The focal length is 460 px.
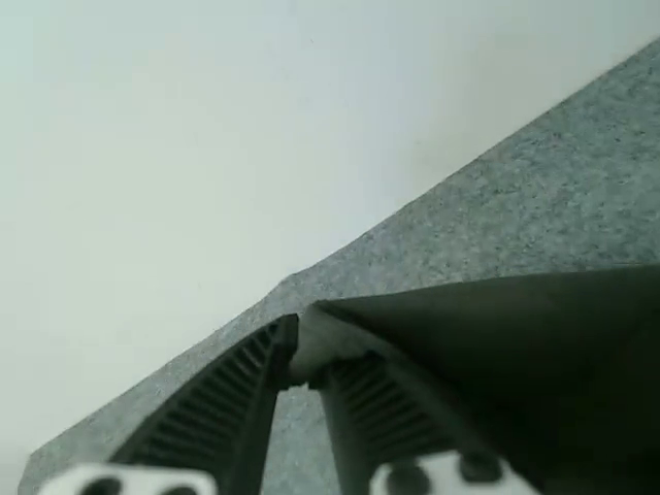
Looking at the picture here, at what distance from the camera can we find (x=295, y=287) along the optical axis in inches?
17.27

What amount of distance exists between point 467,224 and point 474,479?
1.010 ft

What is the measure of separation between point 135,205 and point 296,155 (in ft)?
0.448

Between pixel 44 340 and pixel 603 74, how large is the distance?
21.57 inches

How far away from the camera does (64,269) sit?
404 mm

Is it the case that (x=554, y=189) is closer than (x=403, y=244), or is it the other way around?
(x=554, y=189)

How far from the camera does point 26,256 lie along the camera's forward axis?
0.390m

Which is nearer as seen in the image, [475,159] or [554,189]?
[554,189]

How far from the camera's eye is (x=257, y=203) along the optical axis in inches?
15.63

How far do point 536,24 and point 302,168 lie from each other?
0.674ft

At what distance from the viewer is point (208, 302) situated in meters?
0.455

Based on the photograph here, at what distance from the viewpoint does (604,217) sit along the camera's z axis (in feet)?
0.992

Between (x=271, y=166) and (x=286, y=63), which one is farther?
(x=271, y=166)

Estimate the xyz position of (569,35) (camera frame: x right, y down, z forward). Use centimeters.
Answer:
(18.3, -16.2, 35.4)

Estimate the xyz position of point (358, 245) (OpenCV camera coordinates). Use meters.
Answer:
(0.028, -0.002, 0.422)

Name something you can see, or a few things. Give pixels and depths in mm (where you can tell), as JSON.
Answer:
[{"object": "wall", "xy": [207, 124], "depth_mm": 347}, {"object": "shirt", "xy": [495, 341]}, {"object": "desk", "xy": [578, 175], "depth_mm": 332}]

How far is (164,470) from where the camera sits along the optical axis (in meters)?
0.077

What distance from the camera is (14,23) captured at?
11.27 inches
